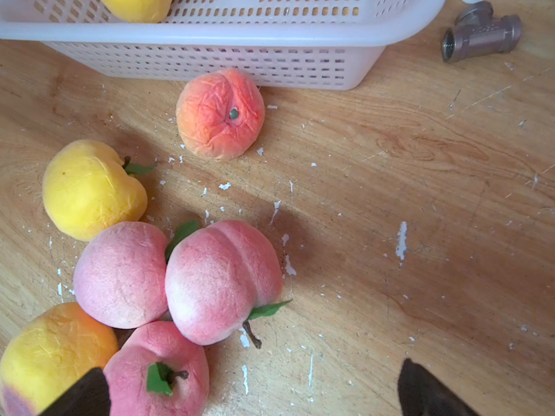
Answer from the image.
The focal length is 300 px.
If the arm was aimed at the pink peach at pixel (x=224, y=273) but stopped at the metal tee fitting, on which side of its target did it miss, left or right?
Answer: Right
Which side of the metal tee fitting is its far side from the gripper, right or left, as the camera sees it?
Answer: Right
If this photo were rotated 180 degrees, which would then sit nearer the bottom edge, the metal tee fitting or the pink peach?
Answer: The metal tee fitting
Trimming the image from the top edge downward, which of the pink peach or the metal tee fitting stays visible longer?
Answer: The pink peach
